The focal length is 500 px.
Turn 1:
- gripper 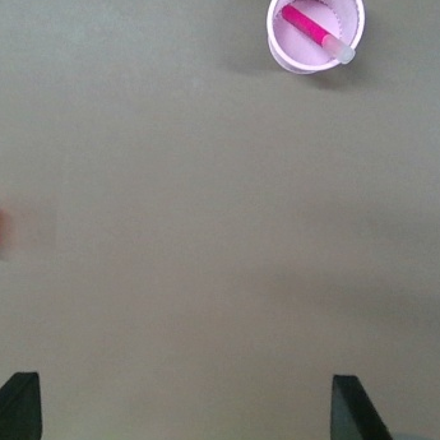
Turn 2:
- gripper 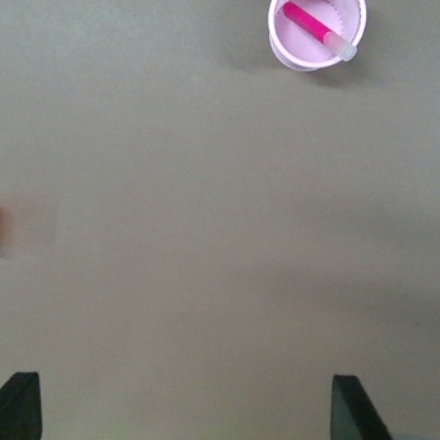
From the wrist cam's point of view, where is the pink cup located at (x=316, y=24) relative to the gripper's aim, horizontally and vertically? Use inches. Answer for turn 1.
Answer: right by 4.3 in, up by 8.9 in
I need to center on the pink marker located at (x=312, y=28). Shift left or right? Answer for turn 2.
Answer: right
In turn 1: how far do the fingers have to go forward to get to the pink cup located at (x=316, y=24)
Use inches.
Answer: about 13.8 in
